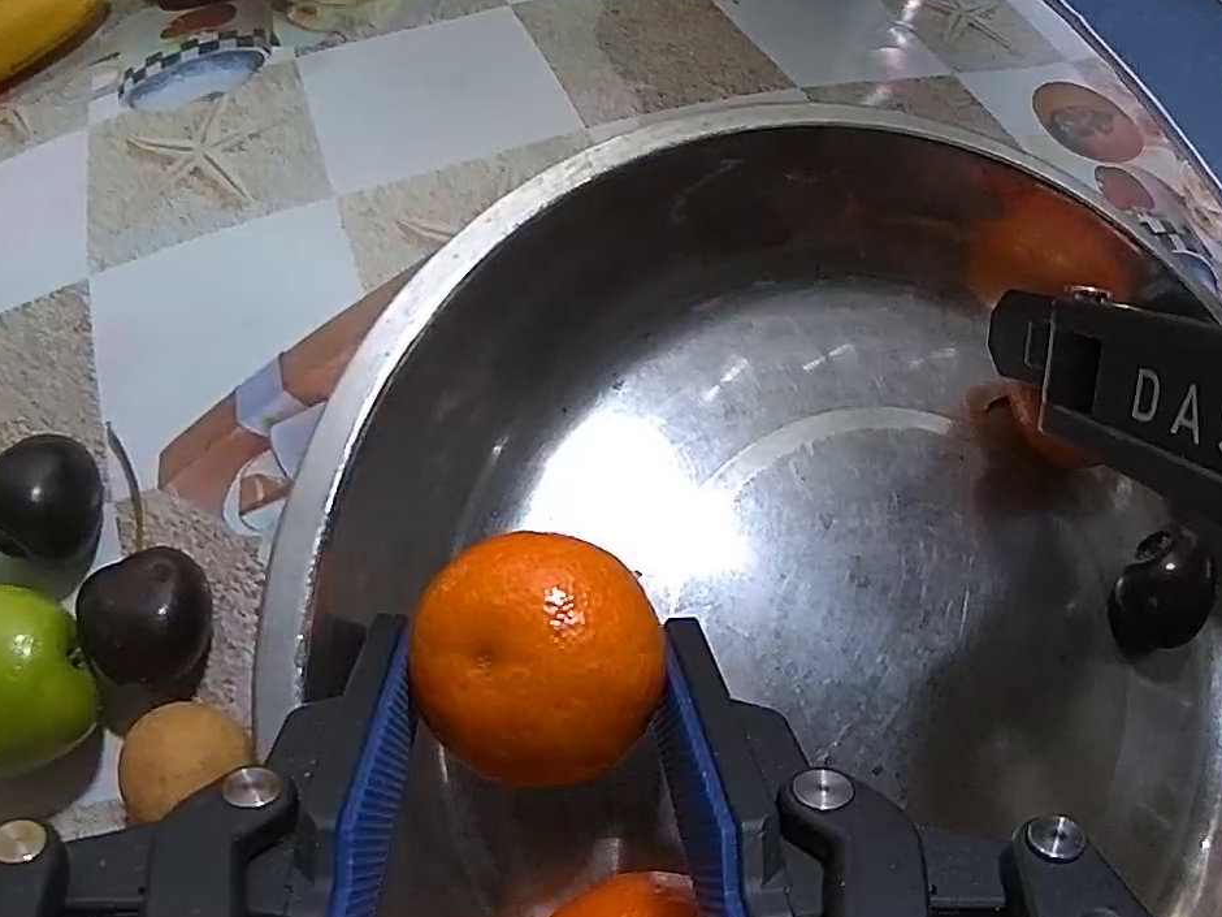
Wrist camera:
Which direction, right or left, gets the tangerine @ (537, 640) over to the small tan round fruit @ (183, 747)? left
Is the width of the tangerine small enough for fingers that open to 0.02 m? no
